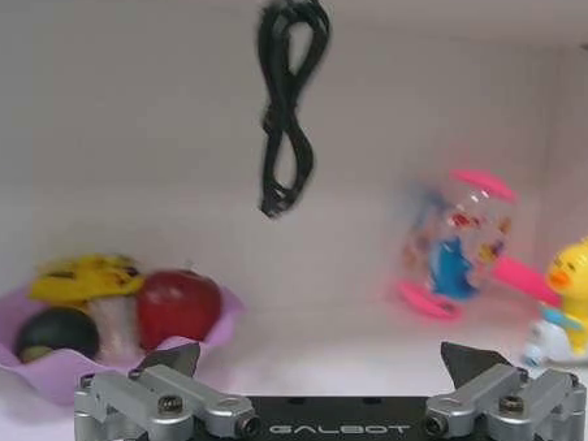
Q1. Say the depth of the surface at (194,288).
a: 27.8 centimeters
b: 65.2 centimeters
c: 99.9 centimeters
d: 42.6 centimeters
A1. d

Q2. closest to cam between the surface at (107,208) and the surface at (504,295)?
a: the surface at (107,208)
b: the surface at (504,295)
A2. a

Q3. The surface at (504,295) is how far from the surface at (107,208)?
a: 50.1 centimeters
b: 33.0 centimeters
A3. a

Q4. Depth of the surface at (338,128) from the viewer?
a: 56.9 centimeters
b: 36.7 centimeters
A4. a

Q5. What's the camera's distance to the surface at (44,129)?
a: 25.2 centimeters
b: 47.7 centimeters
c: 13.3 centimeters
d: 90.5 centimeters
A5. b

